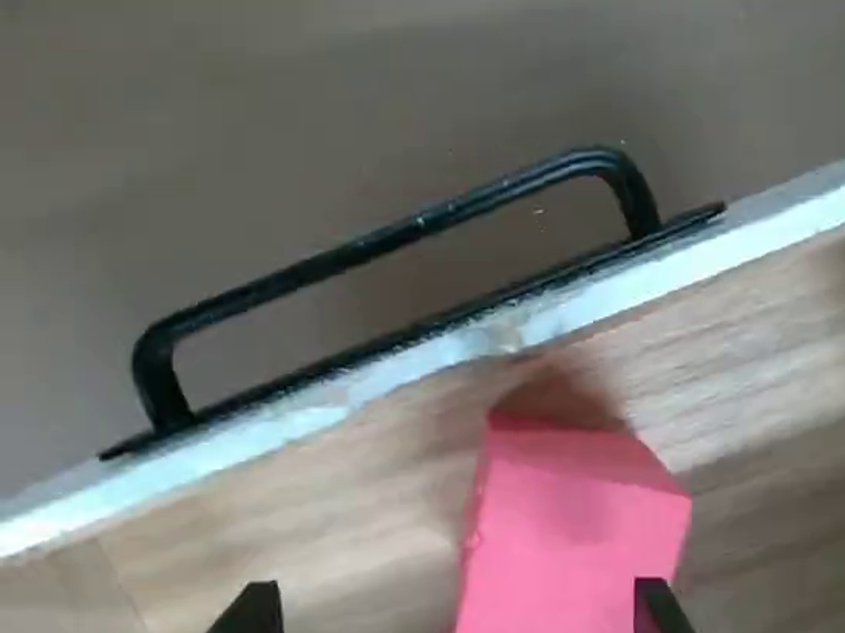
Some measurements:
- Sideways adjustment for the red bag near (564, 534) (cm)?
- Right by 2.8 cm
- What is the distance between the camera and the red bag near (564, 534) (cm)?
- Approximately 17.1 cm
